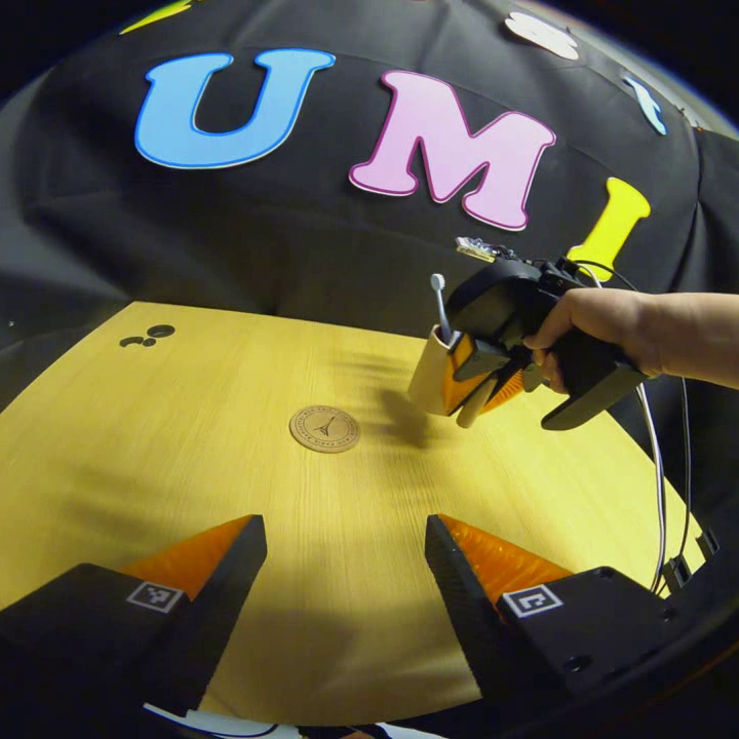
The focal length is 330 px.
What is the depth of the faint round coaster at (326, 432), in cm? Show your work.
Real size ≈ 8.6 cm
Edge pixels: (290, 429), (358, 429)
Size in the image = 358 − 290 = 68 px
Distance = focal length × real size ÷ size in the image = 330 × 8.6 ÷ 68 = 41.7 cm
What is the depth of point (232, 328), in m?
0.574
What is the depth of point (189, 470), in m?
0.303
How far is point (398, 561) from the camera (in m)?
0.261
